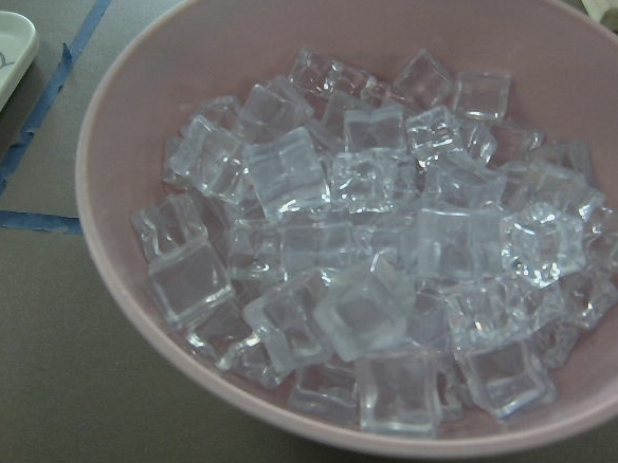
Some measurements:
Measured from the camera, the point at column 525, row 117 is 223 millimeters away.
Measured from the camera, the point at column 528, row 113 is 223 millimeters away.
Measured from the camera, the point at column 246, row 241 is 169 millimeters away.
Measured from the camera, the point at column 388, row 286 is 155 millimeters away.
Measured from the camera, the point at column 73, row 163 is 272 millimeters away.
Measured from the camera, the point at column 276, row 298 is 155 millimeters away.
